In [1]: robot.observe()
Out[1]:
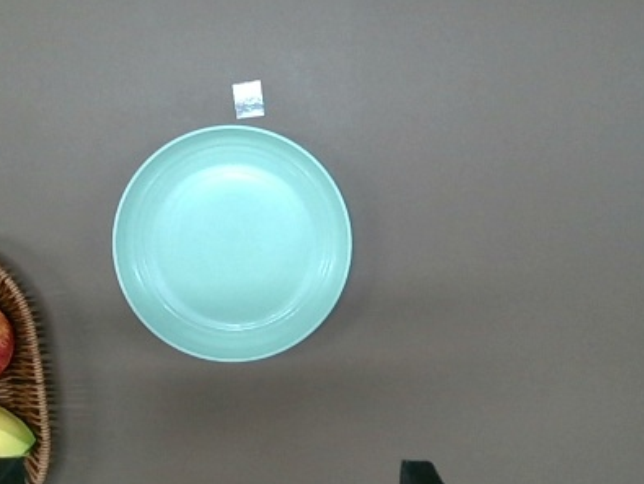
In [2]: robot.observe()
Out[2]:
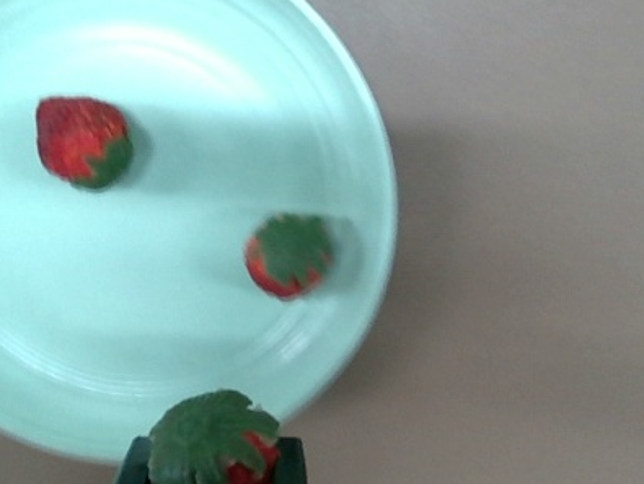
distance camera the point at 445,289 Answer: I'd estimate 0.259 m.
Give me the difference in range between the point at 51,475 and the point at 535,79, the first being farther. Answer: 0.040 m, approximately.
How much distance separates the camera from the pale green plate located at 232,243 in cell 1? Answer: About 0.539 m from the camera.
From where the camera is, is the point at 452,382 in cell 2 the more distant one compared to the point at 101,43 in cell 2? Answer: Yes.
